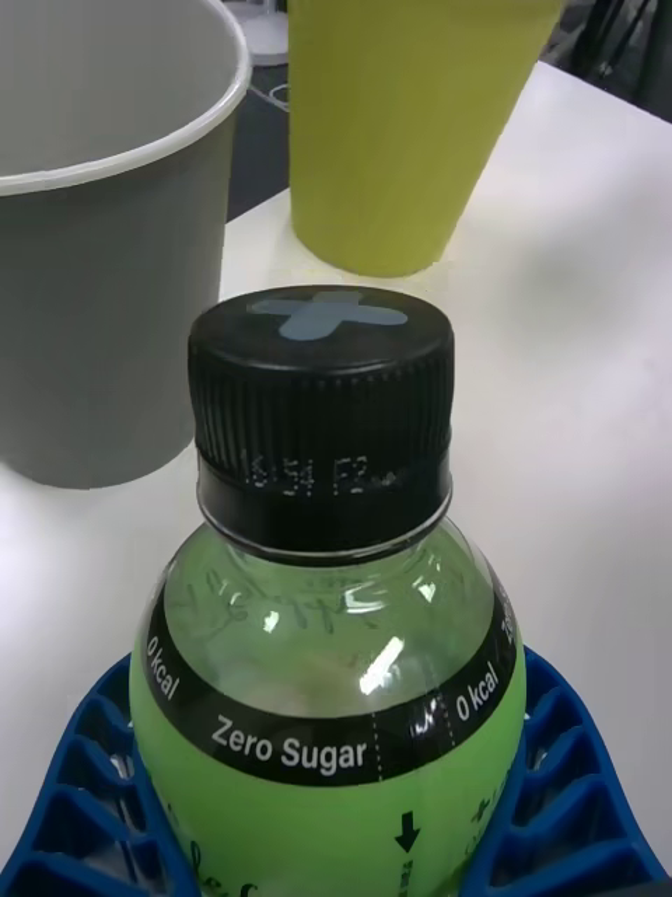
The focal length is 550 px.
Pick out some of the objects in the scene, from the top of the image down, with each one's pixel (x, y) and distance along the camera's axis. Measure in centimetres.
- yellow cup: [399, 108]; 37.3 cm
- gray cup: [116, 117]; 32.0 cm

